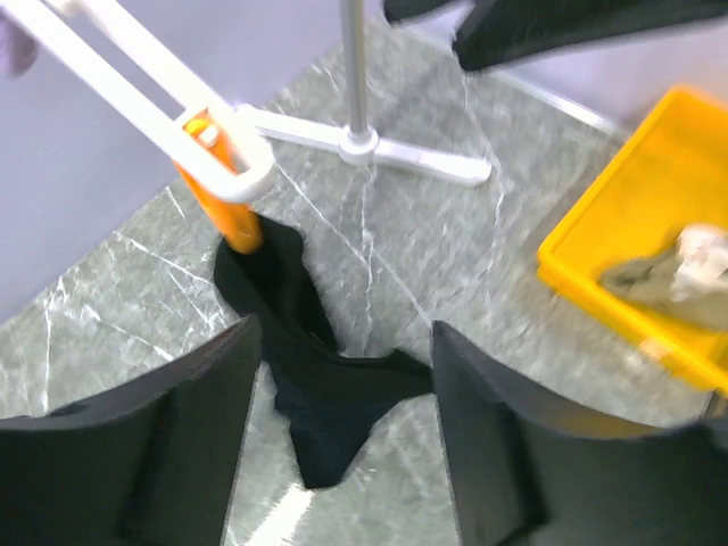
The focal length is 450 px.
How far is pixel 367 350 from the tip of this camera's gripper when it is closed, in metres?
0.374

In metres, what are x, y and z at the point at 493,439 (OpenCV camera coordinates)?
(0.024, 0.030, 0.080)

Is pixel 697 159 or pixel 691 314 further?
pixel 697 159

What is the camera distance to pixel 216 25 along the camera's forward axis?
55.4cm

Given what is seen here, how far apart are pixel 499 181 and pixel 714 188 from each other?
0.300 metres

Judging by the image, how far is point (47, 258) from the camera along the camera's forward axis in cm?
53.6

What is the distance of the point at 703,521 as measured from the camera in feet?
0.117

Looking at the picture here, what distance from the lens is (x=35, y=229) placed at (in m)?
0.507

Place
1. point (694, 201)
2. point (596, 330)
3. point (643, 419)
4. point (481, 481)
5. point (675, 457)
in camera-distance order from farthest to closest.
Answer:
point (694, 201) > point (596, 330) > point (643, 419) > point (481, 481) > point (675, 457)

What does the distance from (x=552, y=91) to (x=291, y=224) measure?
1.589 feet

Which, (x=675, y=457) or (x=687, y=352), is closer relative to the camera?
(x=675, y=457)

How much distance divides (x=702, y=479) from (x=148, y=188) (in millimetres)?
664

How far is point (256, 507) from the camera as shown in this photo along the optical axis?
44.5cm

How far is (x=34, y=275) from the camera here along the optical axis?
21.02 inches

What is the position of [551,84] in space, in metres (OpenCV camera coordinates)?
(0.315, -0.319, 0.736)

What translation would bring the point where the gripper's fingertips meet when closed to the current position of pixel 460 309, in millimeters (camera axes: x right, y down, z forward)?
(124, 23, 390)

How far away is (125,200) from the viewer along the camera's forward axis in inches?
22.98

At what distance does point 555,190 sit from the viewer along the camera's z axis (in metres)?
0.618

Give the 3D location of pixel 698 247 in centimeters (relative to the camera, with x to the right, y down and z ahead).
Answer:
(40.1, -3.4, 52.5)

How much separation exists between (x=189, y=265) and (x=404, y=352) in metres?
0.293

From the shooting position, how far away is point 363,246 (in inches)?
22.75

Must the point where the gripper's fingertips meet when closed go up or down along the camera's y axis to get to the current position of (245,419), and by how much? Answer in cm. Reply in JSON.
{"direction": "down", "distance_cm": 2.5}

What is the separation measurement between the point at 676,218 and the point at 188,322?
2.121 ft

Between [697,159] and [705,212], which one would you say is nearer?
[705,212]

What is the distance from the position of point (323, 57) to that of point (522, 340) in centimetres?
55.2

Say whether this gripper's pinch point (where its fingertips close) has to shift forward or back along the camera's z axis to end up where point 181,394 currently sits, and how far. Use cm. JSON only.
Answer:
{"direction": "back", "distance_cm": 6.1}

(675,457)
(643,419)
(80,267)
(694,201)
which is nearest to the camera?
(675,457)
